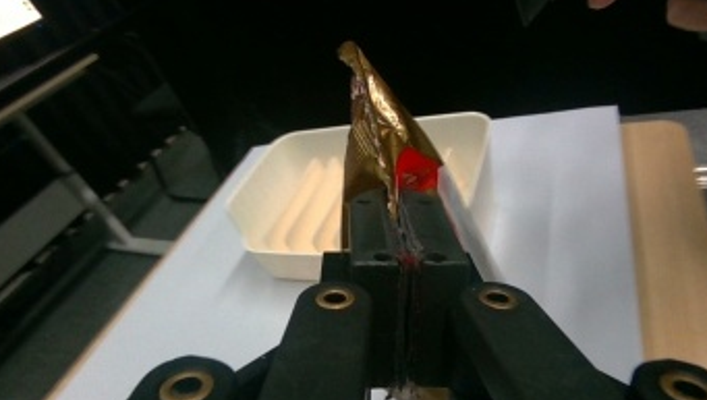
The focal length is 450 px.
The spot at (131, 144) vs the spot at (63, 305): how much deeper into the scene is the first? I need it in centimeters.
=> Around 58 centimetres.
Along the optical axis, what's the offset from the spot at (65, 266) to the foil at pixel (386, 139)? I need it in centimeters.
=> Around -179 centimetres.
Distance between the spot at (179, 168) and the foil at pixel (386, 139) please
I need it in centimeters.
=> Around 227 centimetres.
